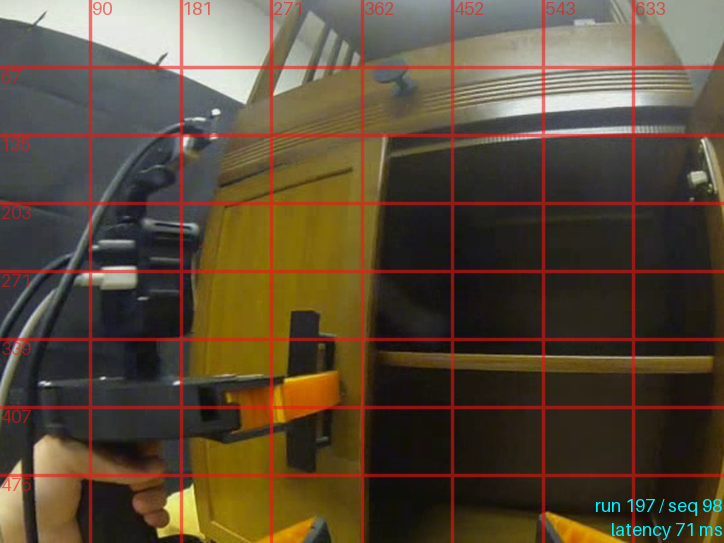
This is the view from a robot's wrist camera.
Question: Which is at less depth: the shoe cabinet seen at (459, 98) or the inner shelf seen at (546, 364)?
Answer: The inner shelf.

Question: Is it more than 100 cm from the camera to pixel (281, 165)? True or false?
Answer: False.

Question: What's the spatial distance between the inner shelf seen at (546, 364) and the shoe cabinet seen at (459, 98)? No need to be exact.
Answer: Around 30 cm.

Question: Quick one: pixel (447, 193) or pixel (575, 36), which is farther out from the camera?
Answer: Pixel (447, 193).

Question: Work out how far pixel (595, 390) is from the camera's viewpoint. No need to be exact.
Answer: Around 56 cm.

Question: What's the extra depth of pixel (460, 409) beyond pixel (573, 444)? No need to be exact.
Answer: Around 13 cm.

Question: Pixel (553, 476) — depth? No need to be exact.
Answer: Around 56 cm.

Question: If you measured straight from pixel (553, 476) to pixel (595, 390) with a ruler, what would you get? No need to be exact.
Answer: Around 18 cm.

